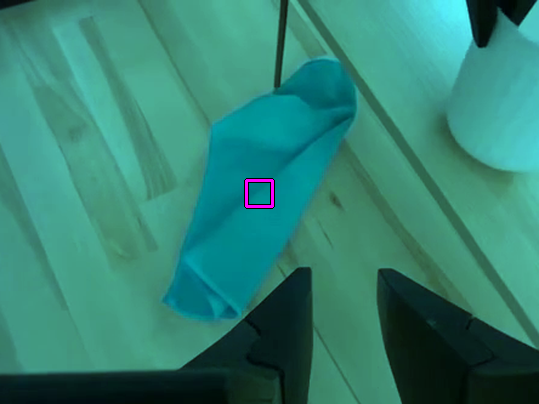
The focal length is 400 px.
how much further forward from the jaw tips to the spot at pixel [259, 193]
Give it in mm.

266

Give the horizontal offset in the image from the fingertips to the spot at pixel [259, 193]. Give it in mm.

66 left

